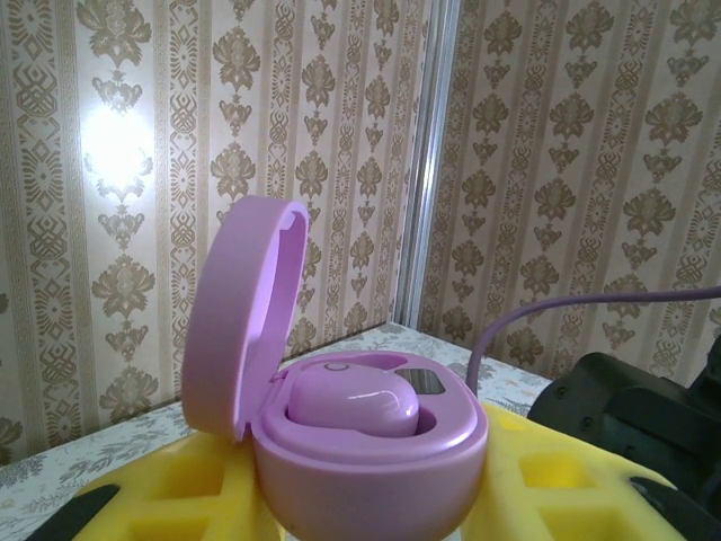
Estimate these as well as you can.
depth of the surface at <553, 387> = 22.5 centimeters
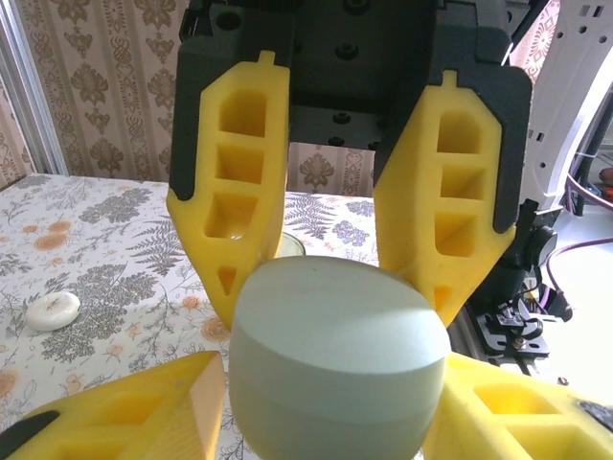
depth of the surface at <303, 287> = 7.6 centimeters
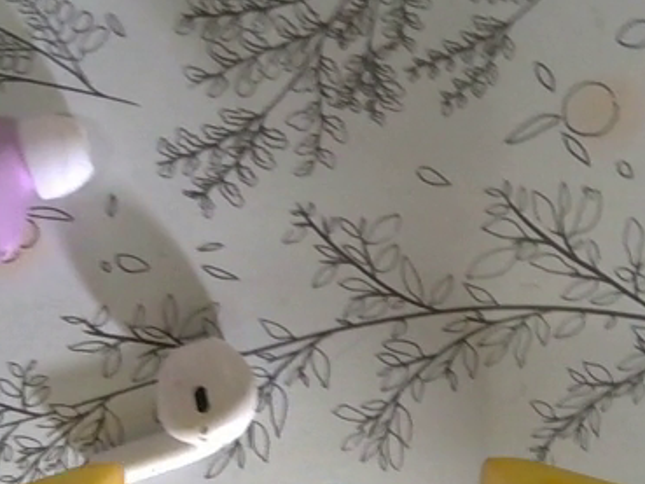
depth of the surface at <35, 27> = 10.1 centimeters
